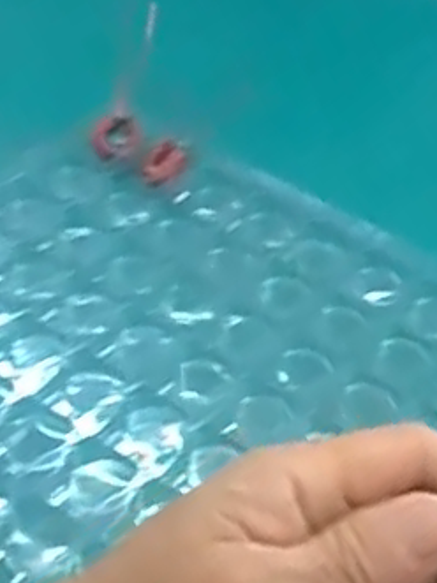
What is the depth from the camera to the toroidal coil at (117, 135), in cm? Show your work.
Edges: (89, 137), (139, 137)
Actual size across the line of sight ≈ 2.7 cm
Size in pixels = 139 - 89 = 50 px
Focal length ≈ 1000 px
Distance from the camera = focal length * actual size / size in pixels = 1000 * 2.7 / 50 = 54.0 cm
